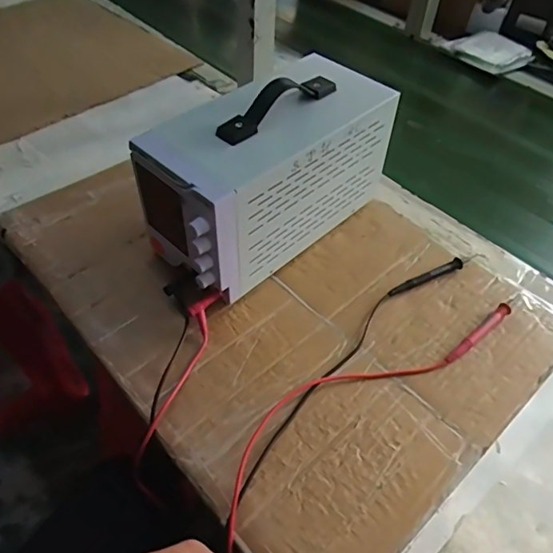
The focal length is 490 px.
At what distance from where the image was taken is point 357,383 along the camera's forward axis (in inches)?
18.41

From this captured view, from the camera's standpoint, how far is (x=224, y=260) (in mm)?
463

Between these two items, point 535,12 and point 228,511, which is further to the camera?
point 535,12

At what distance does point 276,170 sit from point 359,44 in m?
0.90

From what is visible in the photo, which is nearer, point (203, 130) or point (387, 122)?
point (203, 130)

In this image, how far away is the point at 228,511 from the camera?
0.39m

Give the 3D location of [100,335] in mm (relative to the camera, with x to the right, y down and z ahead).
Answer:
(-176, 59, 492)

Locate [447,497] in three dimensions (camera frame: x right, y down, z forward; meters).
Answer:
(0.140, 0.181, 0.404)

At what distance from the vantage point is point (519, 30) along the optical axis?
1.02m

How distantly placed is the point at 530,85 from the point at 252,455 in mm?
848

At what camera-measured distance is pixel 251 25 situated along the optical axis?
68.3 centimetres

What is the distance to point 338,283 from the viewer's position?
551 millimetres

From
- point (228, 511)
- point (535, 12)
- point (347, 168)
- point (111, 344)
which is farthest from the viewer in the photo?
point (535, 12)

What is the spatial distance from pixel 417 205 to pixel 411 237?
0.231ft

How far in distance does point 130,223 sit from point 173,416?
251 mm

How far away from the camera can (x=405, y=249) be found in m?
0.59

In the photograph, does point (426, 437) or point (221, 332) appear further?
point (221, 332)

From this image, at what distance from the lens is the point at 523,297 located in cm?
54.2

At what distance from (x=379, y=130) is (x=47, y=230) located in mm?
401

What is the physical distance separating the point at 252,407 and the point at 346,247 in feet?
0.76

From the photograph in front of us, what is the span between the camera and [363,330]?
1.659ft

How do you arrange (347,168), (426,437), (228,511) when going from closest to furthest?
1. (228,511)
2. (426,437)
3. (347,168)

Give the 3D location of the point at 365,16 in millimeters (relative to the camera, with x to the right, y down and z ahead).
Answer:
(197, -575, 1093)
